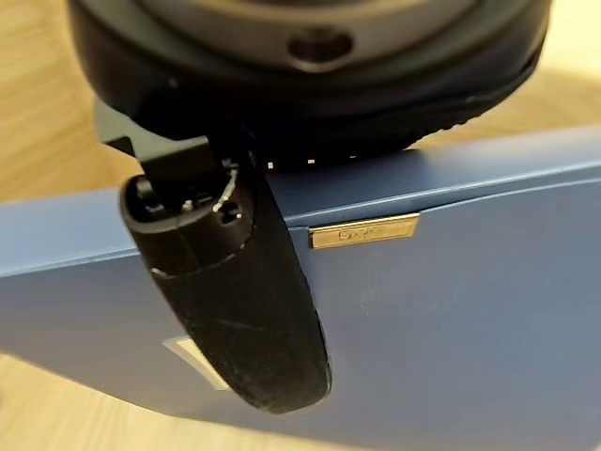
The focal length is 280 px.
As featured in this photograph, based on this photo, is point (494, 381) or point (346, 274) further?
point (494, 381)

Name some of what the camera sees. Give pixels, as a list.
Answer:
- blue folder (452, 320)
- white label (193, 354)
- small gold metal plate (366, 231)

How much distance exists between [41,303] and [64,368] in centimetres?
6.3

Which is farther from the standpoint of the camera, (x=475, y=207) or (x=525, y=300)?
(x=525, y=300)

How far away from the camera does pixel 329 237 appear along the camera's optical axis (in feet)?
0.277

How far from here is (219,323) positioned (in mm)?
73

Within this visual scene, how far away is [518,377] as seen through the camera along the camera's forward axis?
148 mm

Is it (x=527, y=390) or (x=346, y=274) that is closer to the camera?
(x=346, y=274)

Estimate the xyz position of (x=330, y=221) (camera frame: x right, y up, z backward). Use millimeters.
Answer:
(9, 4, -82)

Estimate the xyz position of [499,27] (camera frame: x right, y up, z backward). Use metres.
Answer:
(0.032, 0.034, -0.046)

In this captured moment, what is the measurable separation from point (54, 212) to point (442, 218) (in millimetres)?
134

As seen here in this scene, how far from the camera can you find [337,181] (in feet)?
0.279

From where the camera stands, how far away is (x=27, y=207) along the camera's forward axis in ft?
0.355

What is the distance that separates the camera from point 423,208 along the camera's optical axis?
3.21 inches

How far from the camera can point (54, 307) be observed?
0.107m

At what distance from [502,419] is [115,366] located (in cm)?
23.3

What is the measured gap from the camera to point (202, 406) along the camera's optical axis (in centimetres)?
22.3

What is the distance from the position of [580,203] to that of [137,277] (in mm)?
140
